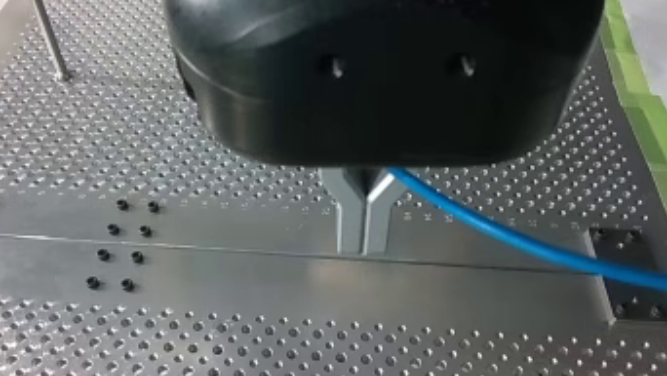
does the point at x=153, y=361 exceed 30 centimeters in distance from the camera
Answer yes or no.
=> Yes
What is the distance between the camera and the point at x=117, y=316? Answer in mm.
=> 490 millimeters
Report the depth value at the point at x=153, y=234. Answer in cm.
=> 55.0 centimeters
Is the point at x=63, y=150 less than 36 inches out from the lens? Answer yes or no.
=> Yes
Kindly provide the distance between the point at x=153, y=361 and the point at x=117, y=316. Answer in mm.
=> 54 millimeters
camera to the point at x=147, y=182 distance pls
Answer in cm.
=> 59.5 centimeters
